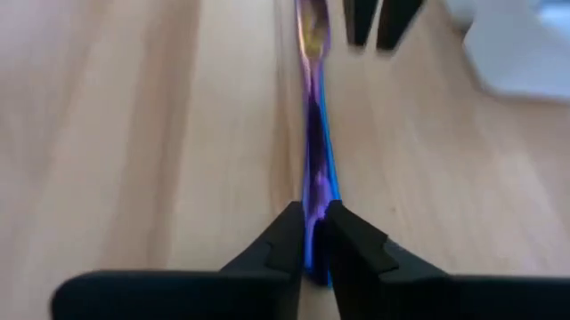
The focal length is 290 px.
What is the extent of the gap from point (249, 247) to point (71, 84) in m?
0.118

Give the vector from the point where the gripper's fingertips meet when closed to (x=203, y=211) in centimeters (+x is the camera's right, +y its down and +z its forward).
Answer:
(-4.3, 0.1, 0.3)

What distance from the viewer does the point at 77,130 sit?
11.7cm

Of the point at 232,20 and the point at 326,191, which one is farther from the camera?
the point at 232,20

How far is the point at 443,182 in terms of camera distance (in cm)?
14.1

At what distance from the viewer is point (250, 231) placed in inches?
4.41

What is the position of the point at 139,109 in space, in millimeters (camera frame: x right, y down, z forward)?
(-65, -23, 127)

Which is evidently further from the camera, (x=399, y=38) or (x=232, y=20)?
(x=232, y=20)

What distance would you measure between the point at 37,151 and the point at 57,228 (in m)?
0.033

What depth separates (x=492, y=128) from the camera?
166mm

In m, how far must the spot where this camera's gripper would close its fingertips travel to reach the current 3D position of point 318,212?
0.008

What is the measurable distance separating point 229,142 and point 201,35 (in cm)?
6.8

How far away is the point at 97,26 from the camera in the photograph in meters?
0.143

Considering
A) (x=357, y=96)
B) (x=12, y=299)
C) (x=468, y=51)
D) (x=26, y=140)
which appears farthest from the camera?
(x=468, y=51)

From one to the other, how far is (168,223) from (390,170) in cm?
10.1

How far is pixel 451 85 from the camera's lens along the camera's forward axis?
0.176m

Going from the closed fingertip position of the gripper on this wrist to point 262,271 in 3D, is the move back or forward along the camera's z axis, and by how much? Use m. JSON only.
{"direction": "back", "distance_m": 0.052}

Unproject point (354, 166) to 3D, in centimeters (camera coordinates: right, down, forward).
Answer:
(3.2, 0.2, 13.5)

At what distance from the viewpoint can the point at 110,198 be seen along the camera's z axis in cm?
10.7

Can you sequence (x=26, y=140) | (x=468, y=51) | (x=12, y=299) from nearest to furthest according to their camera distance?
(x=12, y=299) < (x=26, y=140) < (x=468, y=51)

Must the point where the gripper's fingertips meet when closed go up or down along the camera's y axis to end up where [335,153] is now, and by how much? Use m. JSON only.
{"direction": "up", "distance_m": 0.023}

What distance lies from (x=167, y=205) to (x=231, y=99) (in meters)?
0.058

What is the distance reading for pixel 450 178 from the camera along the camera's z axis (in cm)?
14.3

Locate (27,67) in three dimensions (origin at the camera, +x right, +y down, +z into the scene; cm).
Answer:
(-11.4, -4.2, 12.5)

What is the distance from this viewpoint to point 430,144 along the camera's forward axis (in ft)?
0.495
